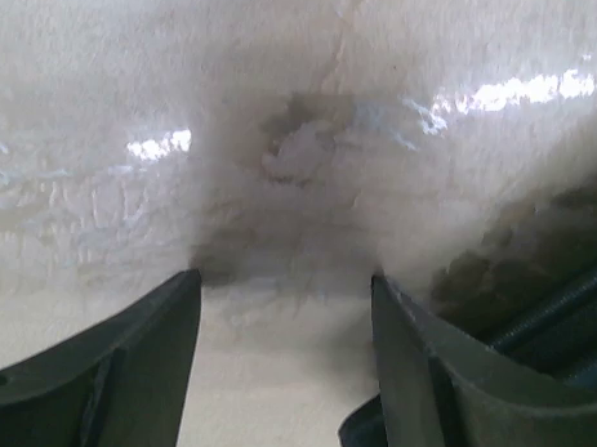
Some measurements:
> Measure point (x=375, y=214) to point (x=111, y=38), straight line.
(a) 80 millimeters
(b) 147 millimeters
(a)
> From this vantage point, how far off is point (x=70, y=206)?
(a) 142 millimeters
(b) 202 millimeters
(a)
> Find the distance between point (x=111, y=38) and the camera.
(a) 204 millimeters
(b) 66 millimeters
(c) 116 millimeters
(c)
> Is the camera more than 180 millimeters away from point (x=183, y=367)?
(a) Yes
(b) No
(b)
> Point (x=455, y=322) — depth?
(a) 157 millimeters
(b) 107 millimeters
(c) 231 millimeters
(a)
> Tell me how far into the scene point (x=375, y=214) sits, measured from the camera.
(a) 138 millimeters
(b) 67 millimeters
(c) 33 millimeters
(a)
